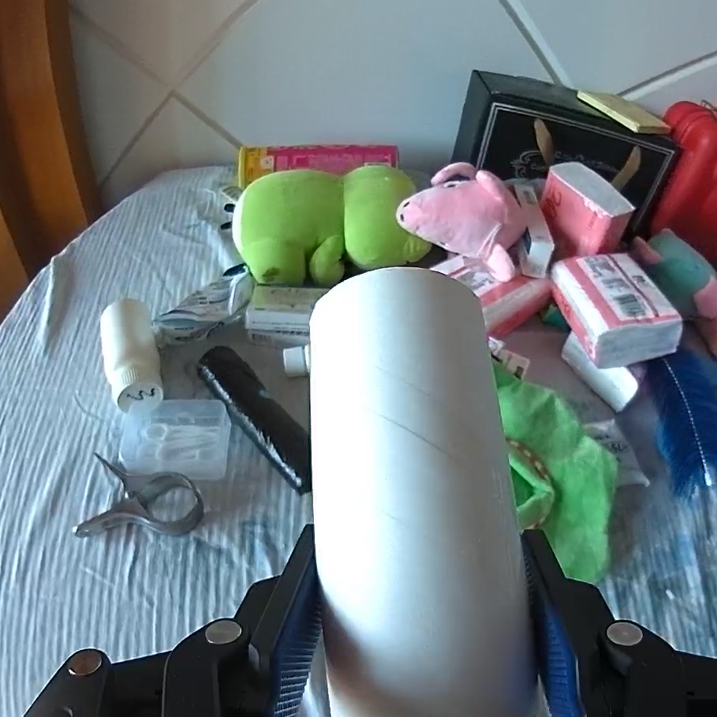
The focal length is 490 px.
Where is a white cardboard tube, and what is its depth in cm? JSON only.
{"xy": [420, 558], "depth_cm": 8.4}
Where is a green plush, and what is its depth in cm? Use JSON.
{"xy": [297, 221], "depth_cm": 43.5}
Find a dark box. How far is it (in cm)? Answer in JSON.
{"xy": [503, 106], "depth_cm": 48.9}
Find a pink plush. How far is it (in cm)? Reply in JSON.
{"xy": [468, 214], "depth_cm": 40.9}
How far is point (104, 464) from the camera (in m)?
0.321
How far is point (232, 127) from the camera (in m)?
0.578
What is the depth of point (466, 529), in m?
0.089
